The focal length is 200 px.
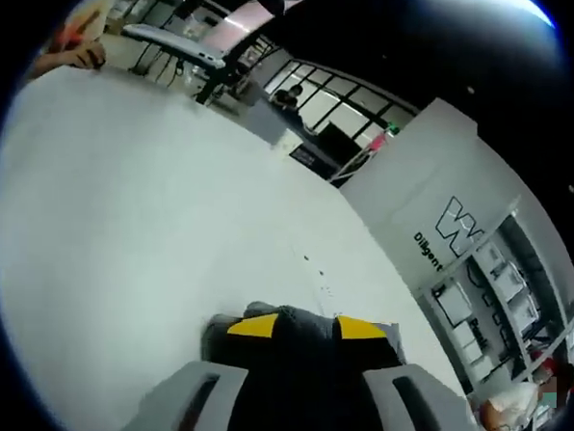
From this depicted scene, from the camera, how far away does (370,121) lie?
3345 mm

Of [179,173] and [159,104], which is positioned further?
[159,104]

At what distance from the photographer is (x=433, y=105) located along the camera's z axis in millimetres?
1953

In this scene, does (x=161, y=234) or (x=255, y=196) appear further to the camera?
(x=255, y=196)

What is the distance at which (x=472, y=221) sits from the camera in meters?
1.606

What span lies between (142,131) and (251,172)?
0.743ft

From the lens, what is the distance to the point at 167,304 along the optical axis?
0.118 meters

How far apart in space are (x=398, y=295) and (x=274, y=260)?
47.0cm

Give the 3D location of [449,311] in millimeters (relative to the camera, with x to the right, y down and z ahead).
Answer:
(1534, 910, 1315)

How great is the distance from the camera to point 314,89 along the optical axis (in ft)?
14.755

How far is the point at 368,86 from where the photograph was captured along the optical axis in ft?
11.083

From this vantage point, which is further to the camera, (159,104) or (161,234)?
(159,104)

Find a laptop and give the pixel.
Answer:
(169, 42)

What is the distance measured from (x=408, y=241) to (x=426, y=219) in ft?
1.136

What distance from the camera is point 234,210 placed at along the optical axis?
0.263 meters

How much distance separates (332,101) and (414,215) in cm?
328.4

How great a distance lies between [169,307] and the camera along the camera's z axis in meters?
0.118

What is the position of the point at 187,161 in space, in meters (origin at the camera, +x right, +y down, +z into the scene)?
(-0.143, -0.078, 0.260)

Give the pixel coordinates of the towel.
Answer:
(308, 325)
